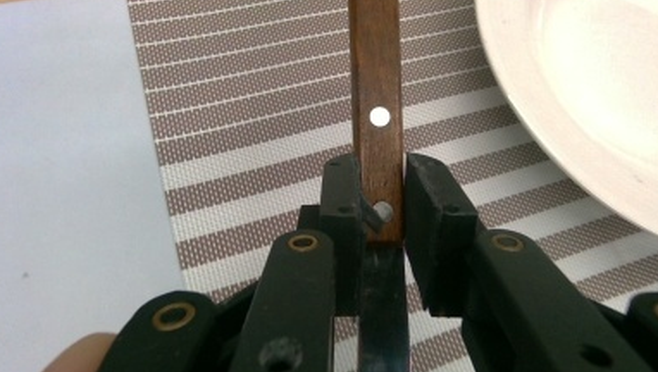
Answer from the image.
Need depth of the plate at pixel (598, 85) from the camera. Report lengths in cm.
18.9 cm

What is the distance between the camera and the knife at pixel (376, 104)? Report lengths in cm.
9.5 cm

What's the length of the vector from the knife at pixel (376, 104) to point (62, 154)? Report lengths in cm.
14.3 cm

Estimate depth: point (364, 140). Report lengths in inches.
3.7 in

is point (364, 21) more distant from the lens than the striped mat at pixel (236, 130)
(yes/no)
no

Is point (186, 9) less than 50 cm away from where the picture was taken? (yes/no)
yes

